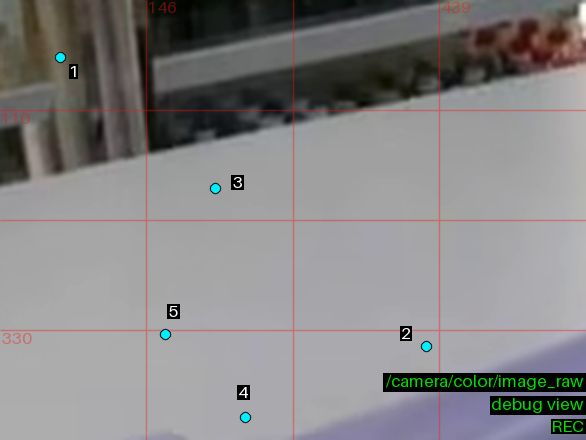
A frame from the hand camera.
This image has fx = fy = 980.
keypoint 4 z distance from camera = 34.1 cm.
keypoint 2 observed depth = 38.4 cm.
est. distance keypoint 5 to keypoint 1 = 71.2 cm.
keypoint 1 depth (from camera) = 104.0 cm.
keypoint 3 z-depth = 53.8 cm.
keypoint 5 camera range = 39.3 cm.
